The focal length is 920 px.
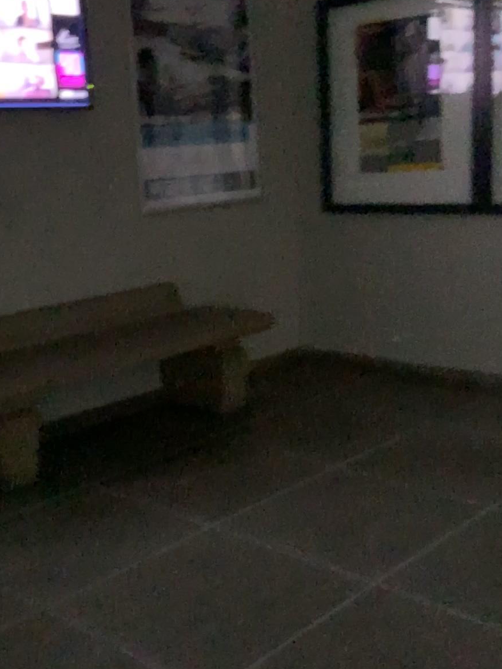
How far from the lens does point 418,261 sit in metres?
4.82

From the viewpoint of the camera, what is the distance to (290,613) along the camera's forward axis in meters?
2.58

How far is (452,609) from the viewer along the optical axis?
101 inches

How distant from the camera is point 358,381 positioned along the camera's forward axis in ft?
15.8

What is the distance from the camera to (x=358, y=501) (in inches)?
131

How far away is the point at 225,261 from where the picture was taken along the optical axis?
497 centimetres

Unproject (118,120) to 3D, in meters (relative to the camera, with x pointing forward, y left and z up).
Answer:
(4.38, 0.64, 1.03)

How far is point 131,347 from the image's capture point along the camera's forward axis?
399 cm

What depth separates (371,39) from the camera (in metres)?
4.74

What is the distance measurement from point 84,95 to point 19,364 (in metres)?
1.32

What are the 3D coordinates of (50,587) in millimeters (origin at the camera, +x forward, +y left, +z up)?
(2803, 612, -770)

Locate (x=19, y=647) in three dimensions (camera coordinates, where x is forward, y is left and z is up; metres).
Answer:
(2.47, 0.62, -0.84)

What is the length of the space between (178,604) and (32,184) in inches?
84.9

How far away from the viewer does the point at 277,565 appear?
286cm
